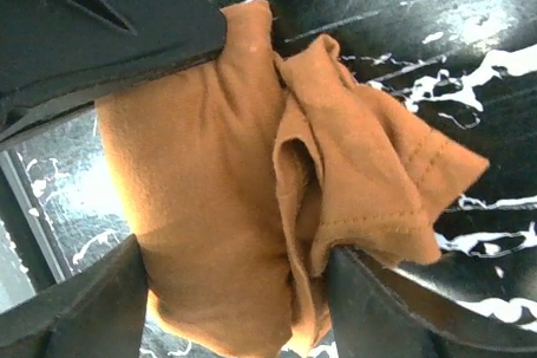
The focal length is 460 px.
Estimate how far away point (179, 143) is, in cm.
12.5
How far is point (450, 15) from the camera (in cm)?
11.4
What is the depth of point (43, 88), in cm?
8.6
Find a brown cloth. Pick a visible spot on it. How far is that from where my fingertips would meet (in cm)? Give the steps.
Where the fingertips would meet: at (233, 241), depth ≈ 14.9 cm
Brown cloth: at (247, 173), depth ≈ 13.0 cm
Forward = object depth - fingertip depth = 13.0 - 14.9 = -1.9 cm
Right of the fingertips ≈ 0.4 cm
Down from the fingertips ≈ -2.2 cm
Total distance = √(forward² + right² + down²) = √((-1.9)² + 0.4² + (-2.2)²) = 2.9 cm
